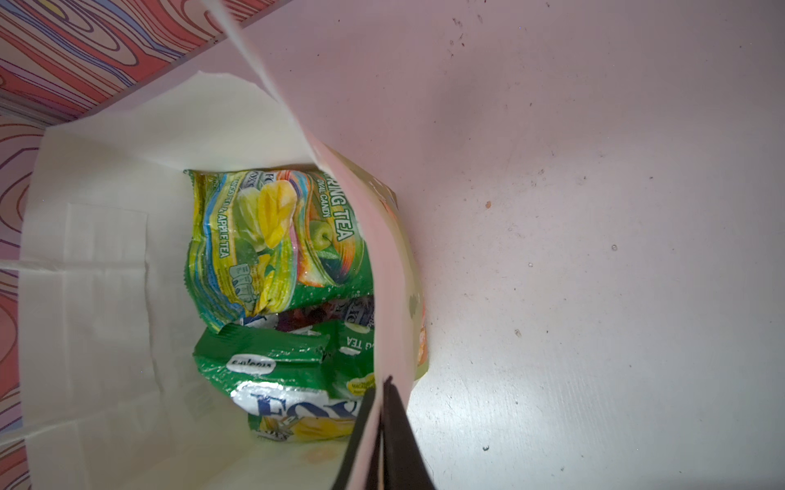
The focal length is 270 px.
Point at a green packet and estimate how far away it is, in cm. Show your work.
Position in the image: (276, 250)
Edges: (253, 170), (286, 309)
Span in the image = √((286 - 253)² + (309 - 170)²) = 143 px
Real span ≈ 10.0 cm
Depth = focal length × real span / span in the image = 270 × 10.0 / 143 = 18.9 cm
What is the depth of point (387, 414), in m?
0.08
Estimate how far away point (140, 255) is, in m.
0.20
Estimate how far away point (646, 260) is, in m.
0.27
